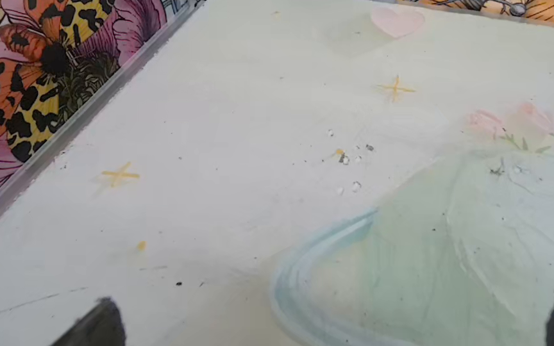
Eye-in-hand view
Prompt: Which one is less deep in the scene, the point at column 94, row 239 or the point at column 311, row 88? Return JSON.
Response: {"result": "point at column 94, row 239"}

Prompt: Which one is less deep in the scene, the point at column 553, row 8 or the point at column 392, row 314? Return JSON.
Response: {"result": "point at column 392, row 314"}

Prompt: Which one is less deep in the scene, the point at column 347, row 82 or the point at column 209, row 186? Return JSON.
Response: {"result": "point at column 209, row 186"}

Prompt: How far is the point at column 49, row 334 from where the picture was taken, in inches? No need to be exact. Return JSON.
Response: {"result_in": 9}

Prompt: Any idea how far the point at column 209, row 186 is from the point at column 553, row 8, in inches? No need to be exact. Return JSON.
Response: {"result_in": 15}

